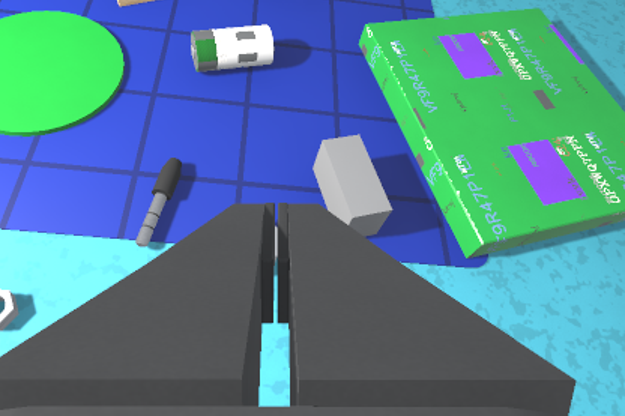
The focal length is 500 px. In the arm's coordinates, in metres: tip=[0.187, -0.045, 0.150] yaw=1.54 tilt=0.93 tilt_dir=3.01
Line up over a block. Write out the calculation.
Block: pixel (350, 185)
Spot straight below the gripper: (239, 356)
Error right in the picture ≈ 0.052 m
Error up in the picture ≈ 0.079 m
Picture right, in the arm's axes = (cos(yaw), sin(yaw)) = (cos(1.54), sin(1.54)) = (0.031, 1.000)
Picture up, in the arm's axes = (-sin(yaw), cos(yaw)) = (-1.000, 0.031)
Move = error right × picture right + error up × picture up = 0.052 × (0.031, 1.000) + 0.079 × (-1.000, 0.031) = (-0.077, 0.054) m
Goal = tip + move = (0.187, -0.045) + (-0.077, 0.054) = (0.110, 0.009) m
Distance to move = √((-0.077)² + 0.054²) = 0.094 m
Lined up before the move (within 0.02 m)? 0.094 ≥ 0.02, so no
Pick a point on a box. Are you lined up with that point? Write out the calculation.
Box: pixel (514, 129)
Spot straight below the gripper: (239, 356)
Error right in the picture ≈ 0.163 m
Error up in the picture ≈ 0.132 m
Picture right, in the arm's axes = (cos(yaw), sin(yaw)) = (cos(1.54), sin(1.54)) = (0.031, 1.000)
Picture up, in the arm's axes = (-sin(yaw), cos(yaw)) = (-1.000, 0.031)
Move = error right × picture right + error up × picture up = 0.163 × (0.031, 1.000) + 0.132 × (-1.000, 0.031) = (-0.127, 0.167) m
Goal = tip + move = (0.187, -0.045) + (-0.127, 0.167) = (0.060, 0.122) m
Distance to move = √((-0.127)² + 0.167²) = 0.210 m
Lined up (within 0.02 m)? 0.210 ≥ 0.02, so no
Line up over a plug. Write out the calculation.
Plug: pixel (161, 194)
Spot straight below the gripper: (239, 356)
Error right in the picture ≈ -0.045 m
Error up in the picture ≈ 0.078 m
Picture right, in the arm's axes = (cos(yaw), sin(yaw)) = (cos(1.54), sin(1.54)) = (0.031, 1.000)
Picture up, in the arm's axes = (-sin(yaw), cos(yaw)) = (-1.000, 0.031)
Move = error right × picture right + error up × picture up = -0.045 × (0.031, 1.000) + 0.078 × (-1.000, 0.031) = (-0.079, -0.043) m
Goal = tip + move = (0.187, -0.045) + (-0.079, -0.043) = (0.108, -0.088) m
Distance to move = √((-0.079)² + (-0.043)²) = 0.090 m
Lined up before the move (within 0.02 m)? 0.090 ≥ 0.02, so no
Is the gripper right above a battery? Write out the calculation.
Battery: pixel (232, 47)
Spot straight below the gripper: (239, 356)
Error right in the picture ≈ -0.015 m
Error up in the picture ≈ 0.179 m
Picture right, in the arm's axes = (cos(yaw), sin(yaw)) = (cos(1.54), sin(1.54)) = (0.031, 1.000)
Picture up, in the arm's axes = (-sin(yaw), cos(yaw)) = (-1.000, 0.031)
Move = error right × picture right + error up × picture up = -0.015 × (0.031, 1.000) + 0.179 × (-1.000, 0.031) = (-0.179, -0.009) m
Goal = tip + move = (0.187, -0.045) + (-0.179, -0.009) = (0.008, -0.054) m
Distance to move = √((-0.179)² + (-0.009)²) = 0.179 m
Lined up (within 0.02 m)? 0.179 ≥ 0.02, so no
